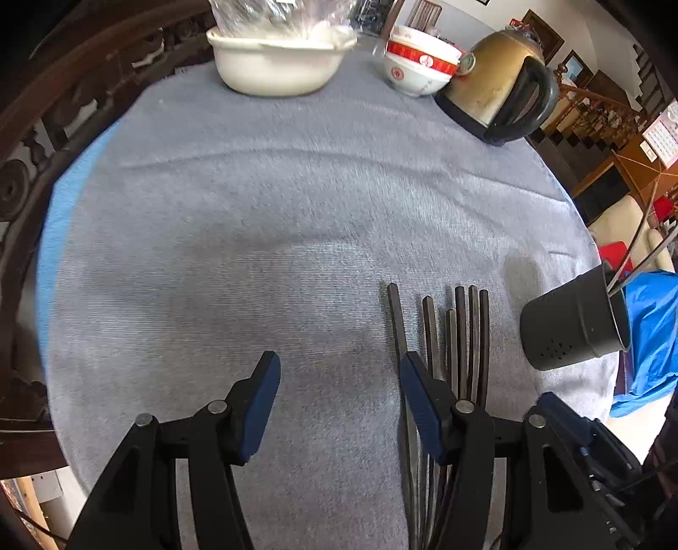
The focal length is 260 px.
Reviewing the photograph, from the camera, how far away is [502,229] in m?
0.244

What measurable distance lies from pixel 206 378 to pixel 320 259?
0.346ft

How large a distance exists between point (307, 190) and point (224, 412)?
0.559 ft

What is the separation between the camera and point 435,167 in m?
0.251

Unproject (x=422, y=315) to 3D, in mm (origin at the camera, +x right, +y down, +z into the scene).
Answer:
(60, 18, 179)

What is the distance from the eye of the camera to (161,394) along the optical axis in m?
0.117

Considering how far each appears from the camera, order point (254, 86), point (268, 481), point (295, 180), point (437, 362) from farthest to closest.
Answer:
point (254, 86) → point (295, 180) → point (437, 362) → point (268, 481)

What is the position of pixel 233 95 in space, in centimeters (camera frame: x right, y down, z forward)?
(-12.5, -23.2, 22.6)

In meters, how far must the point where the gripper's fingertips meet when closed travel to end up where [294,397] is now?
0.037

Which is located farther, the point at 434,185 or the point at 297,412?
the point at 434,185

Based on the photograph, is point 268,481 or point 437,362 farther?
point 437,362

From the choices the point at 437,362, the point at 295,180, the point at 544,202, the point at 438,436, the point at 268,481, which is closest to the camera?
the point at 438,436

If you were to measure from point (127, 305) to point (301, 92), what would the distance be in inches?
11.28

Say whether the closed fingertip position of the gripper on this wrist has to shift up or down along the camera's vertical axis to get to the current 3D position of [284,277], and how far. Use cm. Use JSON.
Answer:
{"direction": "up", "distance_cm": 4.3}

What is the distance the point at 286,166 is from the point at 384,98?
8.91 inches

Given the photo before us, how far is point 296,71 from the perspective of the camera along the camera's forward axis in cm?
20.4

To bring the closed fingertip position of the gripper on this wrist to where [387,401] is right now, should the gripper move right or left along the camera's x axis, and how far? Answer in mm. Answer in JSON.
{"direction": "right", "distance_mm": 31}

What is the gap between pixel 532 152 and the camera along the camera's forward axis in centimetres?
41.8

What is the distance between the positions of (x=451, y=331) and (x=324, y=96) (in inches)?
12.01

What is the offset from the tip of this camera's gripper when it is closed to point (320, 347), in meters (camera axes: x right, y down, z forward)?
(-0.010, -0.001, 0.022)

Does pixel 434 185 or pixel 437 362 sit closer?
pixel 437 362

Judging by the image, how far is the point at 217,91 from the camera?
0.224m

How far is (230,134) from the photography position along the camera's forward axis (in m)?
0.200

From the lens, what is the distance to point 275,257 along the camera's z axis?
166mm

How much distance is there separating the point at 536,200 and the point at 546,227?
56 mm

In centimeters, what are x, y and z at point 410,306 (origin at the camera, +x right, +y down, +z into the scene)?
(5.1, 1.2, 17.9)

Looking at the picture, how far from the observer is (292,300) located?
0.523 feet
